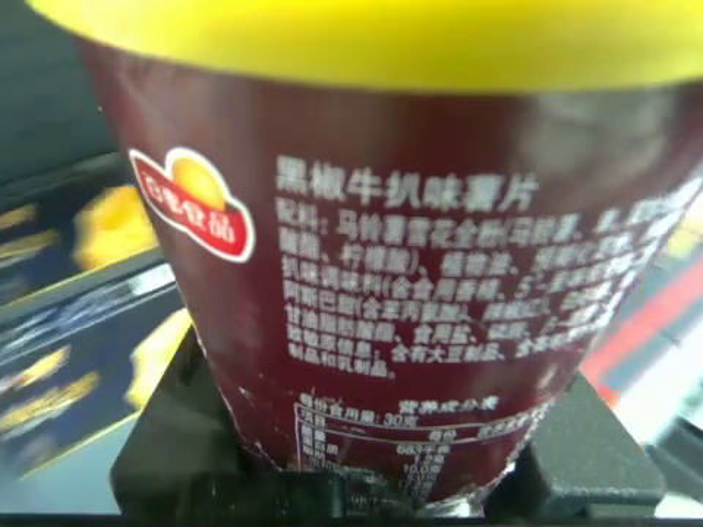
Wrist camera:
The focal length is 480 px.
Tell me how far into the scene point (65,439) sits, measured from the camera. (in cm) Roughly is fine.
31
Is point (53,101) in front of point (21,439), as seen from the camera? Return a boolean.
false
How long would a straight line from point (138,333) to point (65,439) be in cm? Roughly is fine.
10
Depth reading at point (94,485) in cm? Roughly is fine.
31
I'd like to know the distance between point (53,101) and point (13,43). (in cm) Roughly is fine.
5
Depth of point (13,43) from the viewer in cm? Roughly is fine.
35
